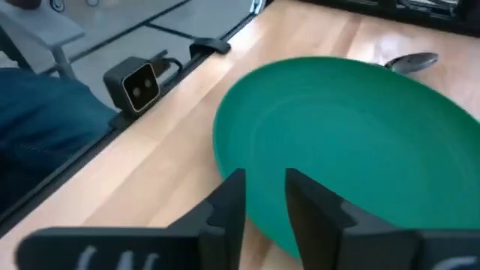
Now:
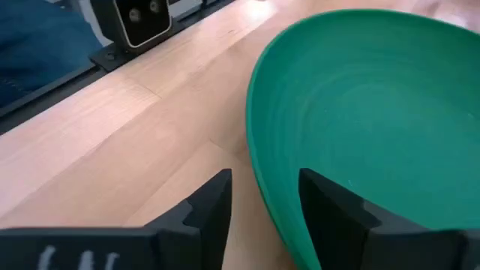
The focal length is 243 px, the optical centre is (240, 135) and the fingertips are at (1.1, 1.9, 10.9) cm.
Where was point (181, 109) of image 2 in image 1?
[174, 147]
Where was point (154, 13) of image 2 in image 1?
[148, 87]
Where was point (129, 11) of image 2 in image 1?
[133, 89]
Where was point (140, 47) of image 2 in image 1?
[142, 110]
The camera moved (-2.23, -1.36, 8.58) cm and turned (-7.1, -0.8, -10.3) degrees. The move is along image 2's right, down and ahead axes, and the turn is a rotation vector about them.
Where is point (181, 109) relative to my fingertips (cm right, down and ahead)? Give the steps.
In image 1: (174, 147)
Lens distortion: small
Without the rotation = (174, 147) rotated by (7.1, 0.8, 10.3) degrees = (179, 105)
Parallax in y = 105 - 109 = -4 px, too small to triangulate
Depth by eye ≈ 17.6 cm
Right of the camera = (x - centre x) * depth / focal length = (181 - 240) * 17.6 / 243 = -4.3 cm
Down from the camera = (y - centre y) * depth / focal length = (109 - 135) * 17.6 / 243 = -1.9 cm
From the fingertips = (right, down, depth) - fingertips = (-4.3, -1.9, 17.6) - (1.1, 1.9, 10.9) = (-5.4, -3.8, 6.7) cm
Between the fingers? no
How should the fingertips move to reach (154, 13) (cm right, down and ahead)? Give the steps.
In image 1: (148, 87)
Lens distortion: small
Without the rotation = (148, 87) rotated by (7.1, 0.8, 10.3) degrees = (162, 39)
Parallax in y = 39 - 13 = 26 px
Pixels from centre = 39 - 135 = -96 px
Depth = (focal length * move down - pixels from centre * move ahead) / parallax = (243 * (-1.36) - (-96) * 8.58) / 26 = (-330.48 - (-823.68)) / 26 = 493.2 / 26 = 19.0 cm
Right of the camera ≈ -6.8 cm
Down from the camera ≈ -9.7 cm
From the fingertips = (right, down, depth) - fingertips = (-6.8, -9.7, 19.0) - (1.1, 1.9, 10.9) = (-7.9, -11.6, 8.1) cm
Between the fingers? no
